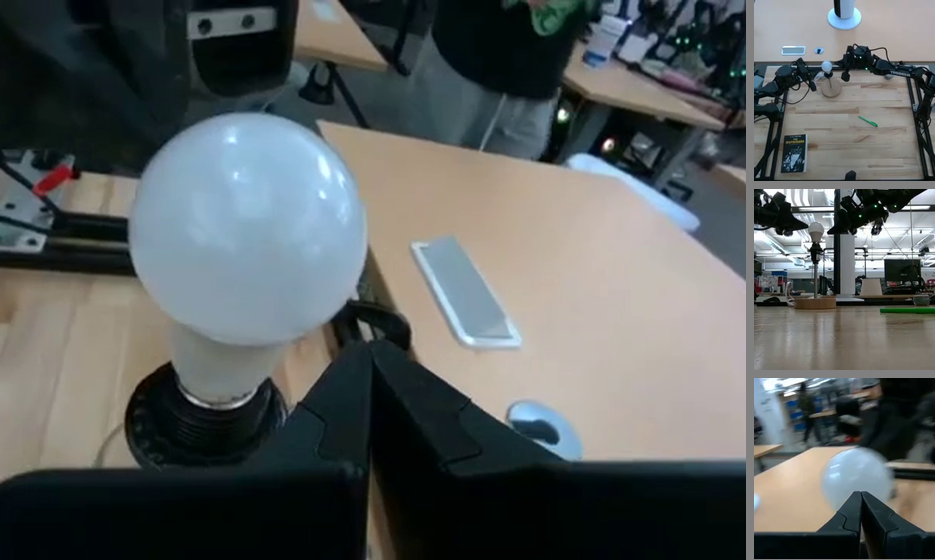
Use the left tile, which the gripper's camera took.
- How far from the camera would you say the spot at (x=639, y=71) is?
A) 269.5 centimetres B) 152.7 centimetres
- A) 269.5 centimetres
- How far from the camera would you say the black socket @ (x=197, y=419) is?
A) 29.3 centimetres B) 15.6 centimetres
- B) 15.6 centimetres
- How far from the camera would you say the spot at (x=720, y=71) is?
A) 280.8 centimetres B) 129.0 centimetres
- A) 280.8 centimetres
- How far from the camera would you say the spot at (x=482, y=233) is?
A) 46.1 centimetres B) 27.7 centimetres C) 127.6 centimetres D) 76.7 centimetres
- D) 76.7 centimetres
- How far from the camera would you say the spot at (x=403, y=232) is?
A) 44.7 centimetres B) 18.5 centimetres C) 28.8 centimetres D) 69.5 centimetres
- D) 69.5 centimetres
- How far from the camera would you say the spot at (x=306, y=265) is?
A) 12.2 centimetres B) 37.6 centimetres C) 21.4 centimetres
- A) 12.2 centimetres
